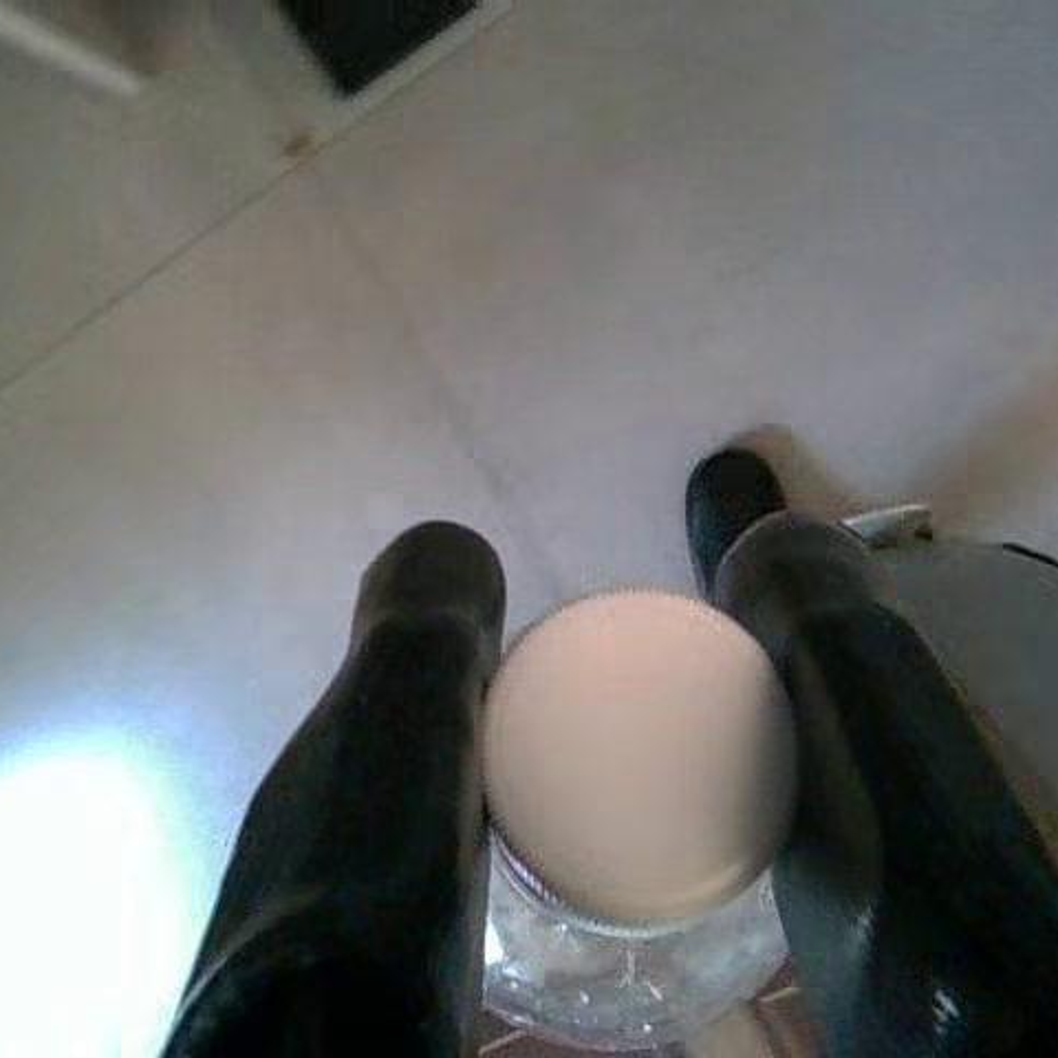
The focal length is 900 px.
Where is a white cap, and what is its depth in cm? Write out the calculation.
Pixel: (640, 728)
Opposite edges: (639, 591), (639, 922)
Apparent size = 922 - 591 = 331 px
Real size ≈ 2.8 cm
Depth = focal length · real size / apparent size = 900 · 2.8 / 331 = 7.6 cm
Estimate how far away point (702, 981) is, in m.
0.101
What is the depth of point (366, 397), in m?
0.624
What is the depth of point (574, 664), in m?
0.078
